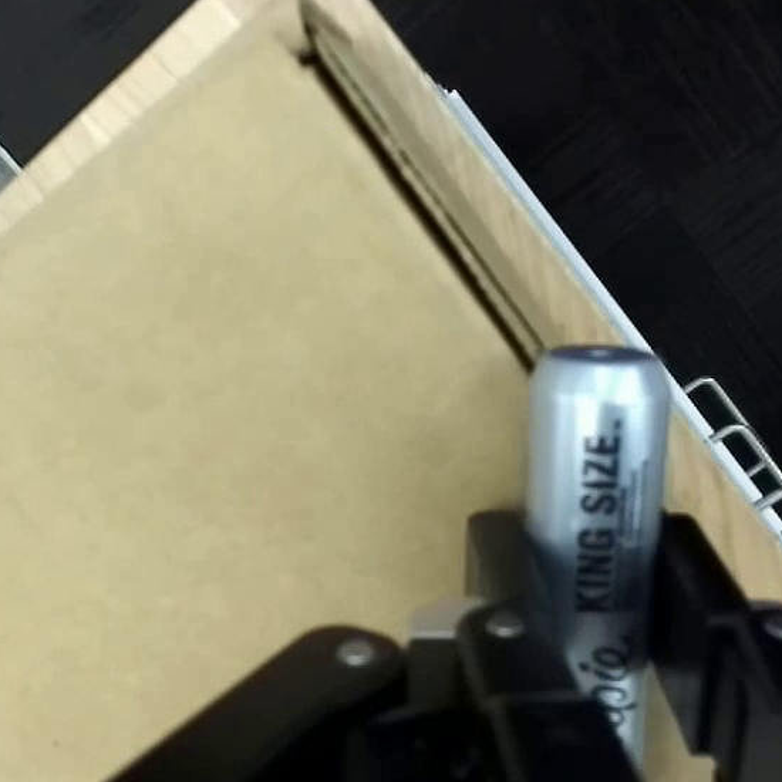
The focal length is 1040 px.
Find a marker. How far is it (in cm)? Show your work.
Pixel: (599, 518)
Edges: (534, 551), (651, 556)
Span in pixels = sqrt((651 - 534)^2 + (556 - 551)^2) = 117 px
True span ≈ 1.7 cm
Distance from the camera = focal length * true span / span in pixels = 1040 * 1.7 / 117 = 15.1 cm
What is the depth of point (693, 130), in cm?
103.0
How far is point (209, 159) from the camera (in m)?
0.16
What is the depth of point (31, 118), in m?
1.08
